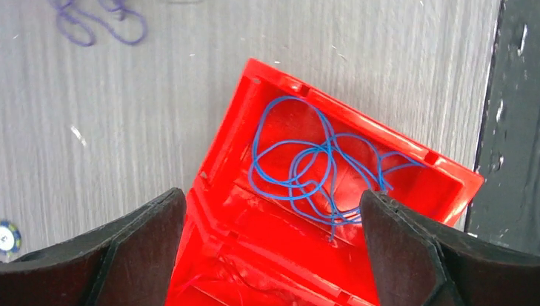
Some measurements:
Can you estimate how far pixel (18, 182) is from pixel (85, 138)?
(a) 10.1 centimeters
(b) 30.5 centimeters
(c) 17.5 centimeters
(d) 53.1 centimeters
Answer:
(a)
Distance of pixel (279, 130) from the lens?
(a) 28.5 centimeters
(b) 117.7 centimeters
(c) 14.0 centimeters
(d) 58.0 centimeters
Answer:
(a)
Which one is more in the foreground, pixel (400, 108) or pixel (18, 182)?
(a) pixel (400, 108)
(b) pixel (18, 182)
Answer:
(a)
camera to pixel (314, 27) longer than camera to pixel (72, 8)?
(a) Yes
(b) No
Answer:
(b)
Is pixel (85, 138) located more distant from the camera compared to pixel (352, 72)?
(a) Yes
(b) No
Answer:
(a)
